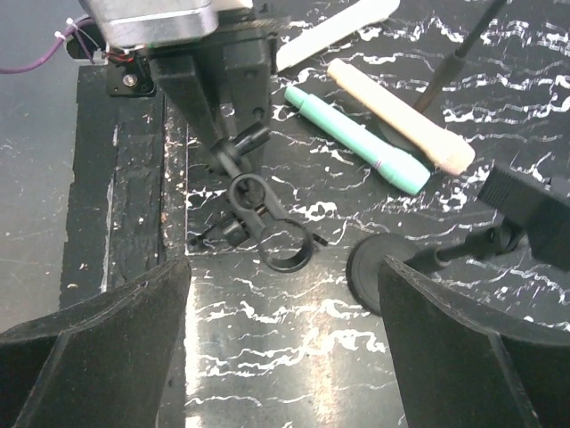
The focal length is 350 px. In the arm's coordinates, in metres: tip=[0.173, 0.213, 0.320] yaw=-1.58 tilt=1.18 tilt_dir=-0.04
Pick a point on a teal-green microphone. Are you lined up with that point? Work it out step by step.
Teal-green microphone: at (396, 165)
Going straight down, the gripper lands at: (265, 308)
Error right in the image ≈ 0.169 m
Error up in the image ≈ 0.182 m
Image right, in the arm's axes = (cos(yaw), sin(yaw)) = (cos(-1.58), sin(-1.58)) = (-0.009, -1.000)
Image up, in the arm's axes = (-sin(yaw), cos(yaw)) = (1.000, -0.009)
Move = error right × image right + error up × image up = 0.169 × (-0.009, -1.000) + 0.182 × (1.000, -0.009) = (0.180, -0.171) m
Goal = tip + move = (0.173, 0.213) + (0.180, -0.171) = (0.353, 0.042) m
Length of the move = √(0.180² + (-0.171)²) = 0.248 m
Lined up (within 0.02 m)? 0.248 ≥ 0.02, so no
